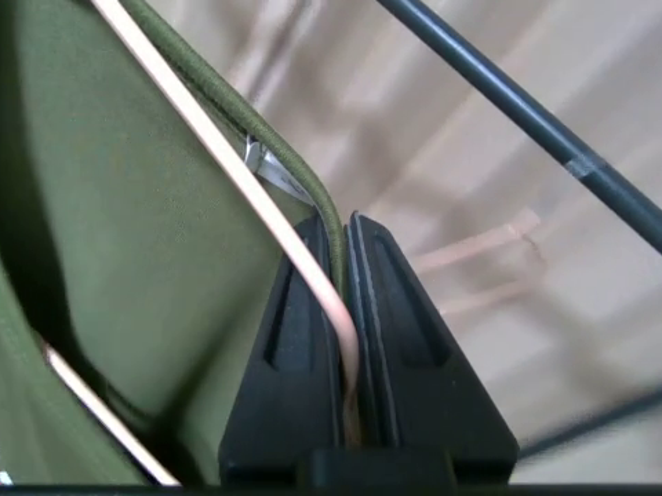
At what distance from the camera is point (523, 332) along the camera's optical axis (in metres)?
0.660

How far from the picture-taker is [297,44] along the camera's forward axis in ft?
2.002

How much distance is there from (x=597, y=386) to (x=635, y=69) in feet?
1.386

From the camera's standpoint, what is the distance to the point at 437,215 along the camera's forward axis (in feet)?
2.086

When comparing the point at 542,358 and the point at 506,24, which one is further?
the point at 542,358

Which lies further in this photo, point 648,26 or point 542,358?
point 542,358

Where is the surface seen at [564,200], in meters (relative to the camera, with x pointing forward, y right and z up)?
(0.551, 0.281, 0.057)

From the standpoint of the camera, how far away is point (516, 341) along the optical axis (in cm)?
67.1

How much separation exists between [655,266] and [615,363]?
15.3 centimetres

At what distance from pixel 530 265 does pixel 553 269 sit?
28mm

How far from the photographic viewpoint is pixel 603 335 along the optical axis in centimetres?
60.6

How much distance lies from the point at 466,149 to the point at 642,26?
204 millimetres

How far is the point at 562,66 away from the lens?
0.485 m

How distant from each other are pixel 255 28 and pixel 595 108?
0.441 meters

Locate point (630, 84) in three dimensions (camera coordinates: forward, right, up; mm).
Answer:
(465, 304, 166)

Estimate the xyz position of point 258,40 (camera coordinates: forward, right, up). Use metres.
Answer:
(0.631, -0.103, 0.297)

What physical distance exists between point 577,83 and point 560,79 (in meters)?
0.017

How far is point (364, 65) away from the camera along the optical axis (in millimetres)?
581

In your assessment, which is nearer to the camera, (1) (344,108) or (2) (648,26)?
(2) (648,26)

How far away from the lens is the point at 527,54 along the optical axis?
19.43 inches

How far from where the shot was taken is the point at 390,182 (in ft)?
2.119
